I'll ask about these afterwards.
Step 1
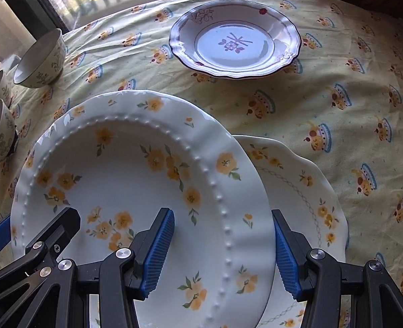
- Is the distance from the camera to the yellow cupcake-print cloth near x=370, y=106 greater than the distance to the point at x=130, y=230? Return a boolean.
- true
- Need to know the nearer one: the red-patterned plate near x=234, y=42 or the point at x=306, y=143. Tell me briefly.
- The point at x=306, y=143 is closest.
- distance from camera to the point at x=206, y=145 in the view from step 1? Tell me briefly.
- It's roughly 4.5 inches from the lens.
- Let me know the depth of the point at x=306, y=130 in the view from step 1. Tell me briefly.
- Looks like 8.4 inches.
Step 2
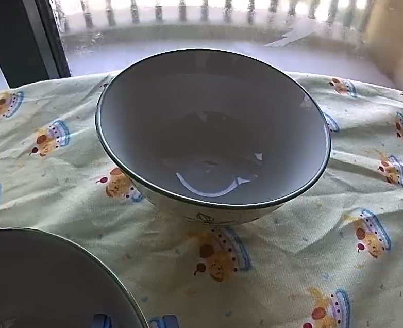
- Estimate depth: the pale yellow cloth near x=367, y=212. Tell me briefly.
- Somewhere near 8.7 inches.
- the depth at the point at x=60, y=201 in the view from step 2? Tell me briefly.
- I'd estimate 7.9 inches.
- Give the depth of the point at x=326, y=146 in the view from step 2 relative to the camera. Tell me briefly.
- Roughly 6.4 inches from the viewpoint.
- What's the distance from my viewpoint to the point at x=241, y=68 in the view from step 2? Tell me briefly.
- That's 8.3 inches.
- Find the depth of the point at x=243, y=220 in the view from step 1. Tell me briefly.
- The point at x=243, y=220 in the view from step 1 sits about 4.0 inches away.
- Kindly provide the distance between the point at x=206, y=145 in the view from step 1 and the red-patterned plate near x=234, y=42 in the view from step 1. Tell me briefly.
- 8.7 inches or so.
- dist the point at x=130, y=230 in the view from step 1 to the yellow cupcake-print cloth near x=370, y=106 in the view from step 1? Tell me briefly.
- It's about 12.8 inches.
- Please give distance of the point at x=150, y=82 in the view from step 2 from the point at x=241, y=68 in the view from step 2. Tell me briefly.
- Just about 2.4 inches.
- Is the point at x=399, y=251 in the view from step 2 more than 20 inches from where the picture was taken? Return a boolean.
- false
